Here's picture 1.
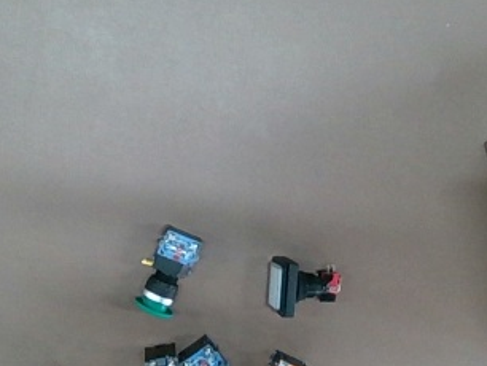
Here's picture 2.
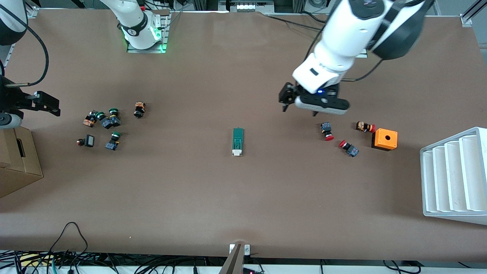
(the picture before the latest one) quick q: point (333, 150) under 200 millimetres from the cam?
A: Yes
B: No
B

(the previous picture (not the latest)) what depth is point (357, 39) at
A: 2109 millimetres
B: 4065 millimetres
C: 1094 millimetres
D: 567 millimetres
D

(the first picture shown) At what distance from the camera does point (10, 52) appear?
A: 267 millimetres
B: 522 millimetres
B

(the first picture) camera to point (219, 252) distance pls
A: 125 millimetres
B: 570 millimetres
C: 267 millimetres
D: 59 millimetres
B

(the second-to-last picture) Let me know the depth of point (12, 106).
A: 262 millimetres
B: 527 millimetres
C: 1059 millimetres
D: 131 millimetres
B

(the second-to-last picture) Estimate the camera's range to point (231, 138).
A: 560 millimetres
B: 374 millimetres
A

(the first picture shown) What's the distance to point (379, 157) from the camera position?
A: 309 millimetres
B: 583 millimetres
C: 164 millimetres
B

